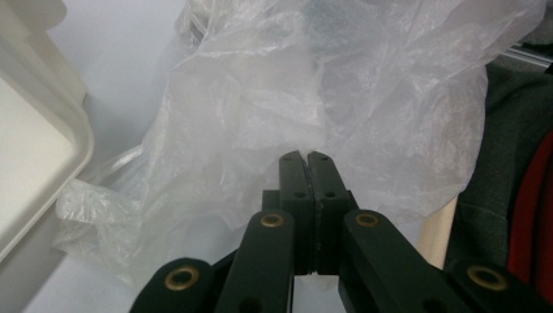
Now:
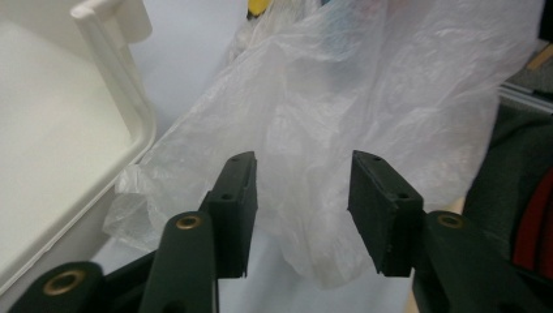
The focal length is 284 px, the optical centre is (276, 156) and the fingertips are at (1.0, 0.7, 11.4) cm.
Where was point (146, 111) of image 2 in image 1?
[75, 116]
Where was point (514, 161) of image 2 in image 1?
[510, 129]
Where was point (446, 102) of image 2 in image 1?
[437, 83]
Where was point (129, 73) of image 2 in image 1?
[42, 74]
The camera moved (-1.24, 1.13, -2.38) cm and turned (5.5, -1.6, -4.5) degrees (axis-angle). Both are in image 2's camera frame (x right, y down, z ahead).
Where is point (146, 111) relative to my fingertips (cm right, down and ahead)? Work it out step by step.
In image 1: (75, 116)
Lens distortion: small
Without the rotation = (75, 116) rotated by (-5.5, 1.6, 4.5) degrees = (91, 129)
Shift in x = 91 - 146 = -55 px
Pixels from centre = 91 - 276 = -185 px
Depth = (focal length * move right - pixels from centre * move ahead) / shift = (284 * (-1.24) - (-185) * (-2.38)) / (-55) = (-352.16 - 440.3) / (-55) = -792.46 / (-55) = 14.4 cm
Right of the camera = (x - centre x) * depth / focal length = (146 - 276) * 14.4 / 284 = -6.6 cm
Down from the camera = (y - centre y) * depth / focal length = (111 - 156) * 14.4 / 284 = -2.3 cm
From the fingertips = (right, down, depth) - fingertips = (-6.6, -2.3, 14.4) - (1.0, 0.7, 11.4) = (-7.6, -3.0, 3.0) cm
Between the fingers? no
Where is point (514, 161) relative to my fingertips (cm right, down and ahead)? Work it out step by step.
In image 1: (510, 129)
Lens distortion: small
Without the rotation = (510, 129) rotated by (-5.5, 1.6, 4.5) degrees = (524, 175)
Shift in y = 175 - 161 = 14 px
Pixels from centre = 175 - 156 = 19 px
Depth = (focal length * move down - pixels from centre * move ahead) / shift = (284 * 1.13 - 19 * (-2.38)) / 14 = (320.92 - (-45.22)) / 14 = 366.14 / 14 = 26.2 cm
Right of the camera: about 22.2 cm
Down from the camera: about 0.4 cm
From the fingertips = (right, down, depth) - fingertips = (22.2, 0.4, 26.2) - (1.0, 0.7, 11.4) = (21.2, -0.3, 14.8) cm
Between the fingers? no
